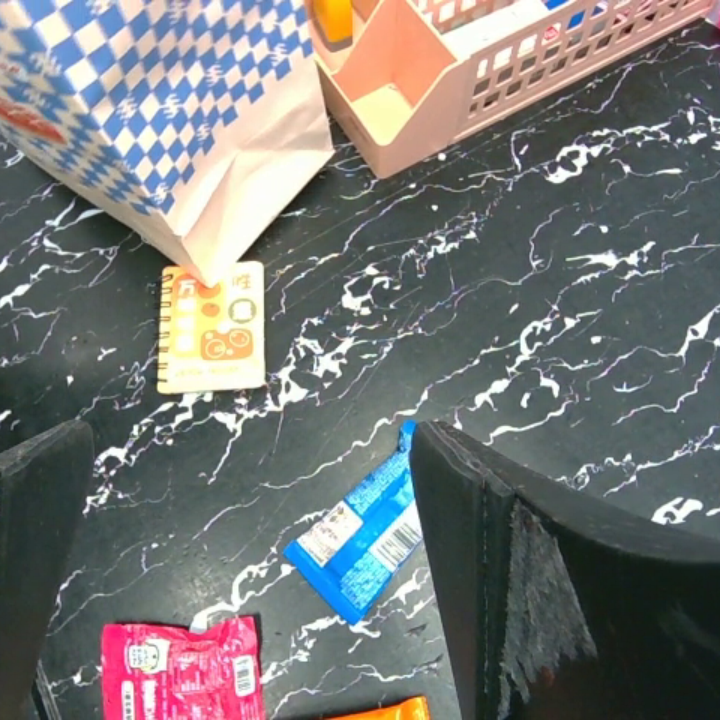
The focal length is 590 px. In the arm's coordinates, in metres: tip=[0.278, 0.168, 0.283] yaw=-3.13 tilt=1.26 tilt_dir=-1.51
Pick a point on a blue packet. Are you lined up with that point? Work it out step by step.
Blue packet: pixel (348, 555)
Spot straight below the gripper: (321, 533)
Gap right in the picture ≈ 0.017 m
Gap up in the picture ≈ -0.014 m
Picture right, in the arm's axes = (cos(yaw), sin(yaw)) = (cos(-3.13), sin(-3.13)) = (-1.000, -0.012)
Picture up, in the arm's axes = (-sin(yaw), cos(yaw)) = (0.012, -1.000)
Move = gap right * picture right + gap up * picture up = 0.017 * (-1.000, -0.012) + (-0.014) * (0.012, -1.000) = (-0.017, 0.014) m
Goal = tip + move = (0.278, 0.168) + (-0.017, 0.014) = (0.261, 0.182) m
Distance to move = sqrt((-0.017)^2 + 0.014^2) = 0.022 m
Lined up (within 0.02 m)? 0.022 >= 0.02, so no
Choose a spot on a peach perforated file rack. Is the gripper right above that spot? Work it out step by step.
Peach perforated file rack: pixel (408, 90)
Spot straight below the gripper: (321, 533)
Gap right in the picture ≈ 0.086 m
Gap up in the picture ≈ 0.352 m
Picture right, in the arm's axes = (cos(yaw), sin(yaw)) = (cos(-3.13), sin(-3.13)) = (-1.000, -0.012)
Picture up, in the arm's axes = (-sin(yaw), cos(yaw)) = (0.012, -1.000)
Move = gap right * picture right + gap up * picture up = 0.086 * (-1.000, -0.012) + 0.352 * (0.012, -1.000) = (-0.082, -0.353) m
Goal = tip + move = (0.278, 0.168) + (-0.082, -0.353) = (0.196, -0.185) m
Distance to move = sqrt((-0.082)^2 + (-0.353)^2) = 0.362 m
Lined up (within 0.02 m)? 0.362 >= 0.02, so no
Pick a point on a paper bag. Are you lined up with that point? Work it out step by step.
Paper bag: pixel (174, 111)
Spot straight below the gripper: (321, 533)
Gap right in the picture ≈ -0.063 m
Gap up in the picture ≈ 0.209 m
Picture right, in the arm's axes = (cos(yaw), sin(yaw)) = (cos(-3.13), sin(-3.13)) = (-1.000, -0.012)
Picture up, in the arm's axes = (-sin(yaw), cos(yaw)) = (0.012, -1.000)
Move = gap right * picture right + gap up * picture up = -0.063 * (-1.000, -0.012) + 0.209 * (0.012, -1.000) = (0.066, -0.208) m
Goal = tip + move = (0.278, 0.168) + (0.066, -0.208) = (0.344, -0.040) m
Distance to move = sqrt(0.066^2 + (-0.208)^2) = 0.218 m
Lined up (within 0.02 m)? 0.218 >= 0.02, so no
